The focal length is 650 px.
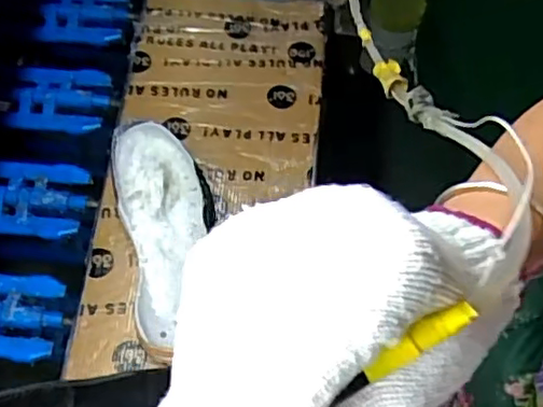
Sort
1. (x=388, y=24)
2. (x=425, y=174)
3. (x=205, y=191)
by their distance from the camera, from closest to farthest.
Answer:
(x=205, y=191)
(x=388, y=24)
(x=425, y=174)

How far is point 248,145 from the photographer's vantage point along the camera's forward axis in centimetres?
76.3

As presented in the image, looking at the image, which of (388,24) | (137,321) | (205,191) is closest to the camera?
(137,321)

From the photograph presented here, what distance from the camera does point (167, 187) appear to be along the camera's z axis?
0.701 metres

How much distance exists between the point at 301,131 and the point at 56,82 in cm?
32.7

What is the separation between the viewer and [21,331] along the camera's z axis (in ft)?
2.289

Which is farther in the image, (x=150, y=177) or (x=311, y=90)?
(x=311, y=90)

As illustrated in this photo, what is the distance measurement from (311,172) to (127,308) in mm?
252

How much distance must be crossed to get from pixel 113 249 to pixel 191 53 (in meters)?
0.278

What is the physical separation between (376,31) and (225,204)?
1.223 ft

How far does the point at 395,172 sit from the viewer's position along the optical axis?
1.139 metres

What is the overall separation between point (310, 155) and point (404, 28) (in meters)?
0.281

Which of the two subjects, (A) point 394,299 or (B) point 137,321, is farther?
(B) point 137,321

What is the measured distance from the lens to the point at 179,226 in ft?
2.249

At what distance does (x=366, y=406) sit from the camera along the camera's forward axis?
0.209m

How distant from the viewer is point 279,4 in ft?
2.780

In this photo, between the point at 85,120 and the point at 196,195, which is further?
the point at 85,120

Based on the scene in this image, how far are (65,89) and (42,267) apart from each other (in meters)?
0.276

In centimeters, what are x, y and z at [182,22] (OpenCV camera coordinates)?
(-11.6, -23.7, 85.0)

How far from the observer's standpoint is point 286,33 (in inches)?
33.12

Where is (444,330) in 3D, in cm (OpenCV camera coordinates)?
(5.3, 3.9, 20.4)

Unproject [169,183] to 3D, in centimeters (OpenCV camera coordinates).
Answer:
(-11.0, -2.2, 70.1)

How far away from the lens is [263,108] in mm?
789
